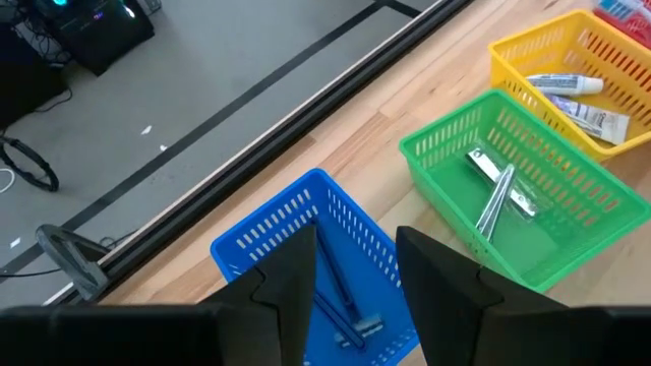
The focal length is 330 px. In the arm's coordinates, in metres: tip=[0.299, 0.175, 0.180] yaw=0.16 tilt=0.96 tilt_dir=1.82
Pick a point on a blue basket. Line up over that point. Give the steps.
Blue basket: pixel (312, 198)
Going straight down, the gripper lands at: (371, 339)
Gap right in the picture ≈ -0.043 m
Gap up in the picture ≈ 0.111 m
Picture right, in the arm's axes = (cos(yaw), sin(yaw)) = (cos(0.16), sin(0.16)) = (0.987, 0.159)
Picture up, in the arm's axes = (-sin(yaw), cos(yaw)) = (-0.159, 0.987)
Move = gap right * picture right + gap up * picture up = -0.043 * (0.987, 0.159) + 0.111 * (-0.159, 0.987) = (-0.060, 0.103) m
Target = tip + move = (0.299, 0.175) + (-0.060, 0.103) = (0.239, 0.278) m
Length of the move = sqrt((-0.060)^2 + 0.103^2) = 0.119 m
Lined up before the move (within 0.02 m)? 0.119 >= 0.02, so no
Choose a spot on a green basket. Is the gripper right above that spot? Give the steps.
Green basket: pixel (591, 208)
Going straight down, the gripper lands at: (371, 339)
Gap right in the picture ≈ 0.183 m
Gap up in the picture ≈ 0.085 m
Picture right, in the arm's axes = (cos(yaw), sin(yaw)) = (cos(0.16), sin(0.16)) = (0.987, 0.159)
Picture up, in the arm's axes = (-sin(yaw), cos(yaw)) = (-0.159, 0.987)
Move = gap right * picture right + gap up * picture up = 0.183 * (0.987, 0.159) + 0.085 * (-0.159, 0.987) = (0.167, 0.113) m
Target = tip + move = (0.299, 0.175) + (0.167, 0.113) = (0.466, 0.288) m
Length of the move = sqrt(0.167^2 + 0.113^2) = 0.202 m
Lined up (within 0.02 m)? 0.202 >= 0.02, so no
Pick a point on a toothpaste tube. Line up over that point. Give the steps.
Toothpaste tube: pixel (602, 123)
Going straight down, the gripper lands at: (371, 339)
Gap right in the picture ≈ 0.237 m
Gap up in the picture ≈ 0.181 m
Picture right, in the arm's axes = (cos(yaw), sin(yaw)) = (cos(0.16), sin(0.16)) = (0.987, 0.159)
Picture up, in the arm's axes = (-sin(yaw), cos(yaw)) = (-0.159, 0.987)
Move = gap right * picture right + gap up * picture up = 0.237 * (0.987, 0.159) + 0.181 * (-0.159, 0.987) = (0.205, 0.216) m
Target = tip + move = (0.299, 0.175) + (0.205, 0.216) = (0.504, 0.391) m
Length of the move = sqrt(0.205^2 + 0.216^2) = 0.298 m
Lined up before the move (within 0.02 m)? 0.298 >= 0.02, so no
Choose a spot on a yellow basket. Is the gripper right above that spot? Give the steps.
Yellow basket: pixel (575, 44)
Going straight down, the gripper lands at: (371, 339)
Gap right in the picture ≈ 0.240 m
Gap up in the picture ≈ 0.274 m
Picture right, in the arm's axes = (cos(yaw), sin(yaw)) = (cos(0.16), sin(0.16)) = (0.987, 0.159)
Picture up, in the arm's axes = (-sin(yaw), cos(yaw)) = (-0.159, 0.987)
Move = gap right * picture right + gap up * picture up = 0.240 * (0.987, 0.159) + 0.274 * (-0.159, 0.987) = (0.193, 0.309) m
Target = tip + move = (0.299, 0.175) + (0.193, 0.309) = (0.492, 0.484) m
Length of the move = sqrt(0.193^2 + 0.309^2) = 0.364 m
Lined up (within 0.02 m)? 0.364 >= 0.02, so no
